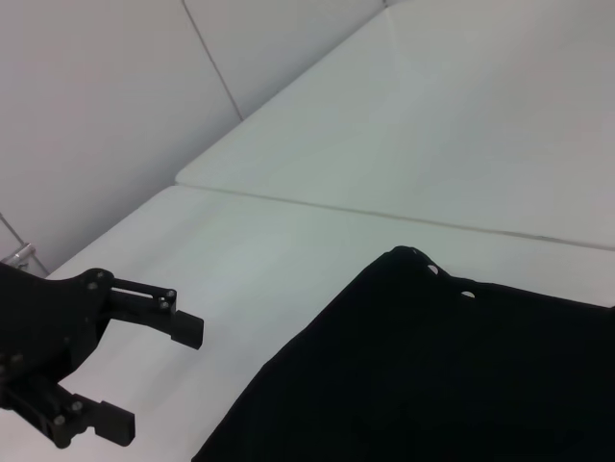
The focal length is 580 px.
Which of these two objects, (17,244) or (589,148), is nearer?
(589,148)

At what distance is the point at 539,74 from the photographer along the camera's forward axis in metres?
0.663

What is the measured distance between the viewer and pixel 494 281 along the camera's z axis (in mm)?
432

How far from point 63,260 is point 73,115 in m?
0.203

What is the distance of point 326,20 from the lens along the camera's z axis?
1.061 m

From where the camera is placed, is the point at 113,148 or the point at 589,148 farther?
the point at 113,148

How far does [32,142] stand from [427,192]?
21.21 inches

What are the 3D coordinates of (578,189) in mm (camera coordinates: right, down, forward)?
(216, -36, 479)

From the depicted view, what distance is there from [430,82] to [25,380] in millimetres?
613

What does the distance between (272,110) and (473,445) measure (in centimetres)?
70.2

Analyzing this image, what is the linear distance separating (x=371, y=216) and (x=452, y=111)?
19.5 cm

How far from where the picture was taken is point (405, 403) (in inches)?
14.37

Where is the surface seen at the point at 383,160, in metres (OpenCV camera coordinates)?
(0.079, -0.081, 0.650)

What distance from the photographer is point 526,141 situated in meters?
0.565

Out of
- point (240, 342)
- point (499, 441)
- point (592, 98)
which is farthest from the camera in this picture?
point (592, 98)

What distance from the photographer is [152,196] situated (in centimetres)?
90.9

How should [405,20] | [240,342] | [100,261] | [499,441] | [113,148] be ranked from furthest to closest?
[405,20]
[113,148]
[100,261]
[240,342]
[499,441]

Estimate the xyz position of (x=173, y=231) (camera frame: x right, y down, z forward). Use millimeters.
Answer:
(-174, -2, 725)

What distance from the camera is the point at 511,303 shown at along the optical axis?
1.330ft

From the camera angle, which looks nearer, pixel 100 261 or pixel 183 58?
pixel 100 261

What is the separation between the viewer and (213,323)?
20.93 inches

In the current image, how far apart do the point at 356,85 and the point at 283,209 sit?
12.05 inches

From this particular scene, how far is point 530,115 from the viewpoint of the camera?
1.964 ft
